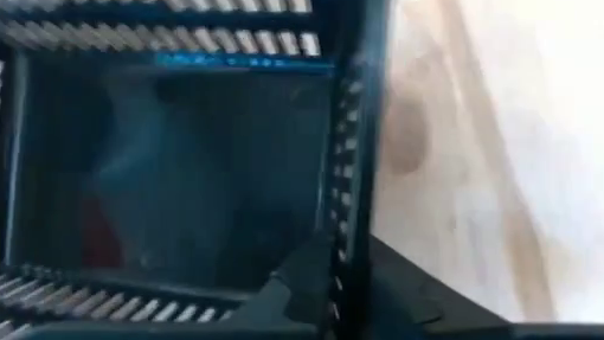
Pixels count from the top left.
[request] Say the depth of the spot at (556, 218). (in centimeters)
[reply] About 12.5 cm.
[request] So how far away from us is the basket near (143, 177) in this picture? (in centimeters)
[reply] Depth: 14.5 cm.
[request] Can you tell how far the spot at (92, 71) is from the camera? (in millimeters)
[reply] I'd estimate 148 mm.
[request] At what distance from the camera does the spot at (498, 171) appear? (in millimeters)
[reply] Its depth is about 128 mm.
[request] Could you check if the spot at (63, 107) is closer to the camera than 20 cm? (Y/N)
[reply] Y
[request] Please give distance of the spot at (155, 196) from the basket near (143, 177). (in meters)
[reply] I get 0.009 m.
